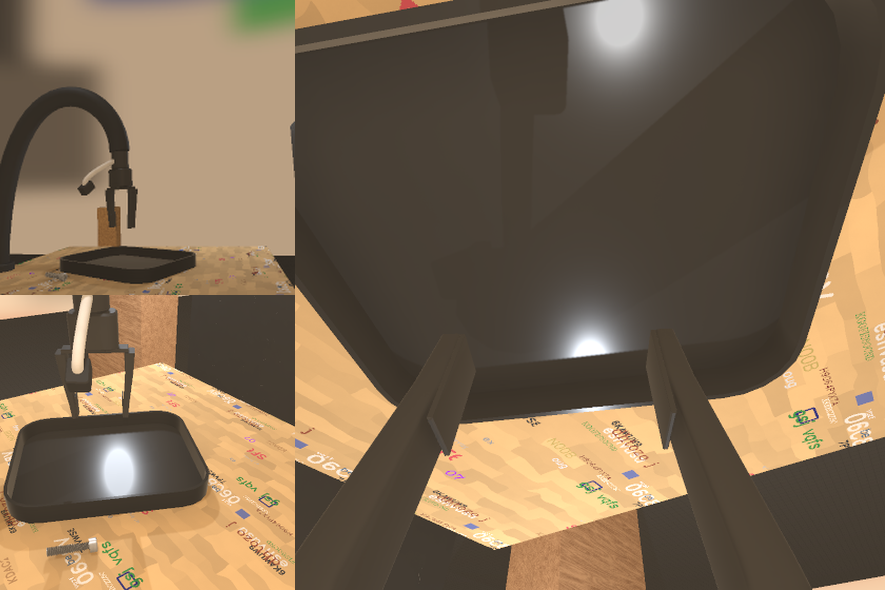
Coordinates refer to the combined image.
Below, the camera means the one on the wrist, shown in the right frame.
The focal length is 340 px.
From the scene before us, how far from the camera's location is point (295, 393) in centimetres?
31.3

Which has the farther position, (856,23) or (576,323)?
(576,323)

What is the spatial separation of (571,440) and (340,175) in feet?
1.005

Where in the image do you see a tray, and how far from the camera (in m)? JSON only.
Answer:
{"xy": [579, 188], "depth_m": 0.204}

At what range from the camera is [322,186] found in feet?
0.659

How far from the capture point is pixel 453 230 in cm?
21.8

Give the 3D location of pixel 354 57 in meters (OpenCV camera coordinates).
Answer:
(-0.113, -0.114, 0.165)

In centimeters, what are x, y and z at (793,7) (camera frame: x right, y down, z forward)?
(9.3, -13.1, 15.7)

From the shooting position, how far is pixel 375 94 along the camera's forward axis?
174 millimetres

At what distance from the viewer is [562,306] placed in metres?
0.256

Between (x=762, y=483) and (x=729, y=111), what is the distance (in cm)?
234.6

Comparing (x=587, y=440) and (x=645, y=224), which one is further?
(x=587, y=440)

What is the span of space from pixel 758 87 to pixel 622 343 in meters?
0.189

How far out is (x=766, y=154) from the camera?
0.639 ft

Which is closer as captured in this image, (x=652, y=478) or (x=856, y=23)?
(x=856, y=23)

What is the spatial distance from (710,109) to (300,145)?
0.728 ft

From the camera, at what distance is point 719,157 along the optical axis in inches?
7.69

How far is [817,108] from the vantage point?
0.181 metres
